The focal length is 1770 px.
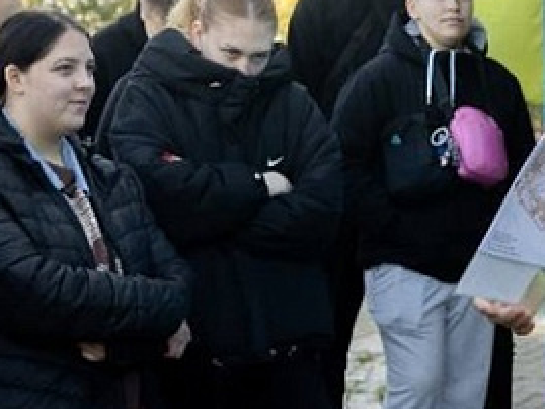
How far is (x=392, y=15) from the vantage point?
6407mm

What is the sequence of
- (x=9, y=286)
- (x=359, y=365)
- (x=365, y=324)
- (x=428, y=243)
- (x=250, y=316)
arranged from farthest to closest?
(x=365, y=324), (x=359, y=365), (x=428, y=243), (x=250, y=316), (x=9, y=286)

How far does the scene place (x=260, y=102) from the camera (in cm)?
496

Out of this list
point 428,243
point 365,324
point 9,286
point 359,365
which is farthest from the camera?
point 365,324

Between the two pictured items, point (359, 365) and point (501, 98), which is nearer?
point (501, 98)

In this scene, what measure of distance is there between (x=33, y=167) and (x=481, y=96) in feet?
7.17

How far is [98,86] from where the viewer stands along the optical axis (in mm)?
6155

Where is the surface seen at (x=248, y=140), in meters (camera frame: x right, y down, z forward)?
(-0.07, -0.18, 4.94)

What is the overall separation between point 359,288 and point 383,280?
0.59 meters

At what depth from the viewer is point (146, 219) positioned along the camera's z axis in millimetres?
4352

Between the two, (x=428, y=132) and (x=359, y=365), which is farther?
(x=359, y=365)

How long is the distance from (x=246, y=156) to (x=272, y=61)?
277mm

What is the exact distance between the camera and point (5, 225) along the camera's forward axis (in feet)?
13.0

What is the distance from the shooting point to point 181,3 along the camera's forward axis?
5104 mm

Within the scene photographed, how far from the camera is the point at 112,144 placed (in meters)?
4.91

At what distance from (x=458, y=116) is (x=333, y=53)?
1.00 metres

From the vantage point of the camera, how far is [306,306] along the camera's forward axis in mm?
4850

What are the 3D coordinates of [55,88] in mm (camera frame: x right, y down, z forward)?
(-502, -271, 4162)

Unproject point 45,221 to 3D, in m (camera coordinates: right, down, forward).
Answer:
(-0.51, 0.04, 4.03)

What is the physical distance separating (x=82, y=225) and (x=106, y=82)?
215cm

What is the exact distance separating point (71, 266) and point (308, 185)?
1049mm

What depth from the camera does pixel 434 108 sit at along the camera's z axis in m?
5.72

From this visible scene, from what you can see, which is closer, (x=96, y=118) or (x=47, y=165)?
(x=47, y=165)
